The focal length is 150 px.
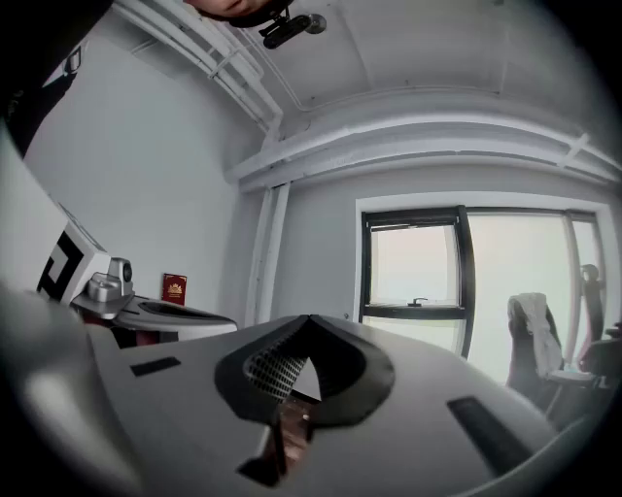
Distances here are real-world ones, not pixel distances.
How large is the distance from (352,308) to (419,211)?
101.9 centimetres

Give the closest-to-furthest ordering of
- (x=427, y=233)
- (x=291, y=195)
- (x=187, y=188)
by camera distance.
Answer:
(x=187, y=188) → (x=427, y=233) → (x=291, y=195)

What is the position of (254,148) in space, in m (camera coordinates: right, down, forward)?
(-0.698, -1.199, 1.521)

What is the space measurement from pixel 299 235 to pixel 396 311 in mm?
1063

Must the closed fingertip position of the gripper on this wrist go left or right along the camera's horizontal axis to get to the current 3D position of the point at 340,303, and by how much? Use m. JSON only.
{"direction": "right", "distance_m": 0.217}

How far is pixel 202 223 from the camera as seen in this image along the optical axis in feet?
3.631

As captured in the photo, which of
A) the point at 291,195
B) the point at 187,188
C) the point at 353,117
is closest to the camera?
the point at 353,117

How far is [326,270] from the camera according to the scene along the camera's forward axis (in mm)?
1129

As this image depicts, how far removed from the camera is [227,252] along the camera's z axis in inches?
51.76

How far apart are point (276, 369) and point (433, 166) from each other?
1451 millimetres

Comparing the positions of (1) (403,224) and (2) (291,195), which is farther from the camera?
(2) (291,195)

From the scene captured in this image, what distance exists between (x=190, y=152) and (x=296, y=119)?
50.08 inches

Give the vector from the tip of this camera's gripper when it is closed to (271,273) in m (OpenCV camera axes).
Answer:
(-0.313, 0.160, 1.035)

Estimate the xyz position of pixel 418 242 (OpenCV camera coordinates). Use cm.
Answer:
(95.5, -4.0, 114.7)

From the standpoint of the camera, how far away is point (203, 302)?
1.078 metres

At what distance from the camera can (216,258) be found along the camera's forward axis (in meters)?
1.212

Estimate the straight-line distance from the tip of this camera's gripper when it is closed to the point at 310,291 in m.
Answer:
1.087

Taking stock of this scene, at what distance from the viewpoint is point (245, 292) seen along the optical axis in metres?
1.419

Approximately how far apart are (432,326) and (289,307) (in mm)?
1244

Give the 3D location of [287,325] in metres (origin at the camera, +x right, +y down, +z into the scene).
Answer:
(-0.017, 0.055, 0.094)

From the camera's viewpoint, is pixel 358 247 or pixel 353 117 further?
pixel 358 247

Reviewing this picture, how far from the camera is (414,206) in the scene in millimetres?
1102

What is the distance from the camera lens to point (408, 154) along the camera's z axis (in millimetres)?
852

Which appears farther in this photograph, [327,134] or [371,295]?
[371,295]

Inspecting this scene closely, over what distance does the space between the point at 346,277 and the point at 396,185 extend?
0.802 meters

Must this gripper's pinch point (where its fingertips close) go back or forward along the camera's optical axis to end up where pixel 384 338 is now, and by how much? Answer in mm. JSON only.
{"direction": "back", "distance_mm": 34}

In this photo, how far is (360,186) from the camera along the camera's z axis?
3.766ft
